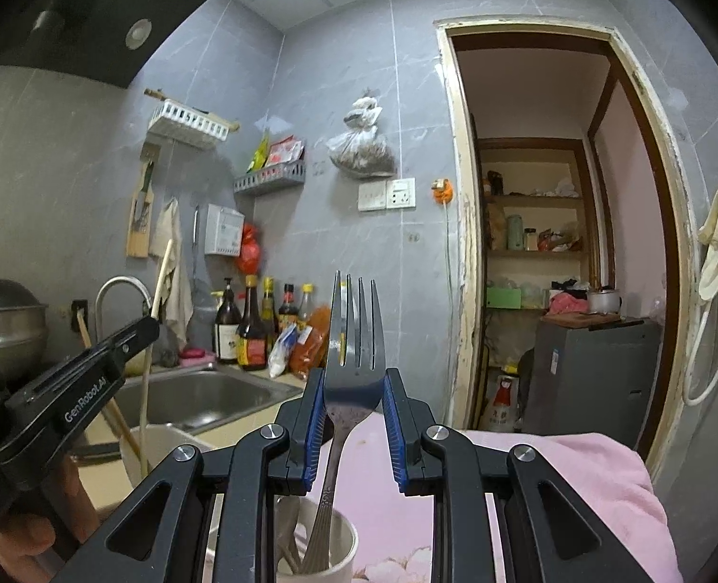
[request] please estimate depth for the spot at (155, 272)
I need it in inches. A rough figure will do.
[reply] 27
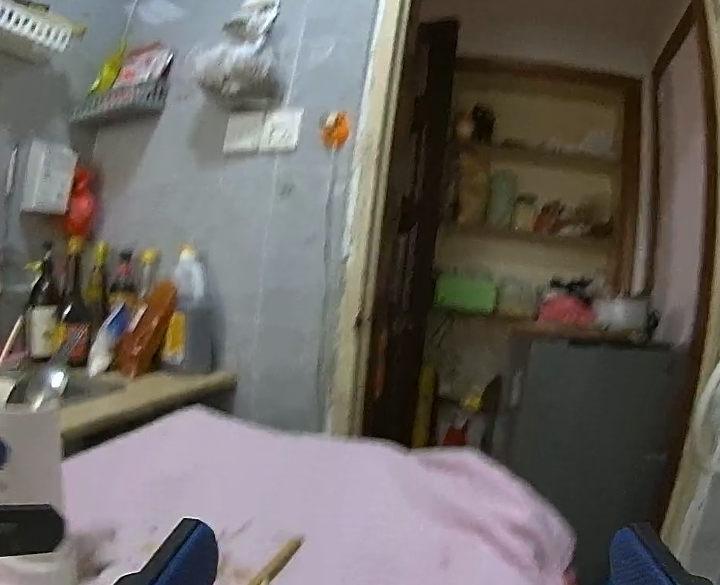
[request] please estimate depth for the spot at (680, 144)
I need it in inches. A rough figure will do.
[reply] 55
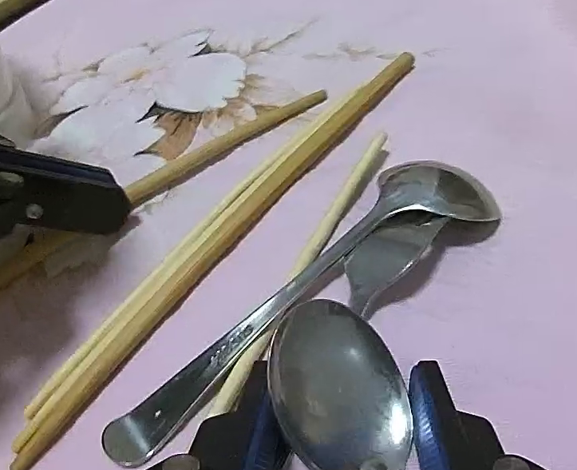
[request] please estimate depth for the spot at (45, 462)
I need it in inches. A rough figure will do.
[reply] 5
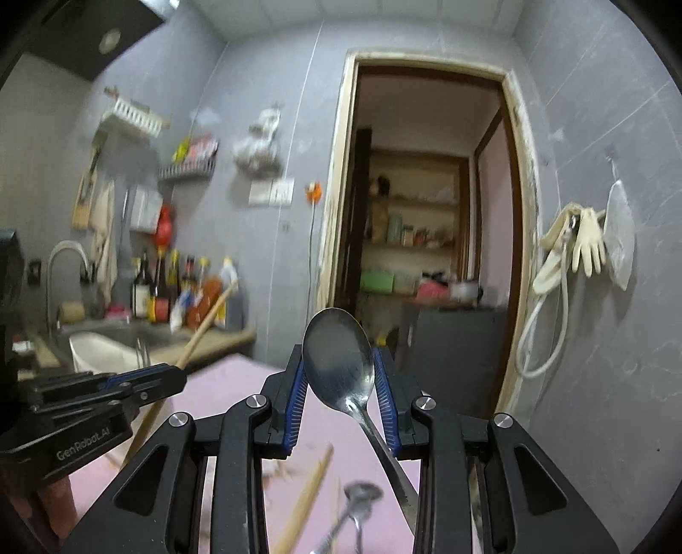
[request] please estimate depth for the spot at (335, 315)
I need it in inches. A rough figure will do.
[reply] 5
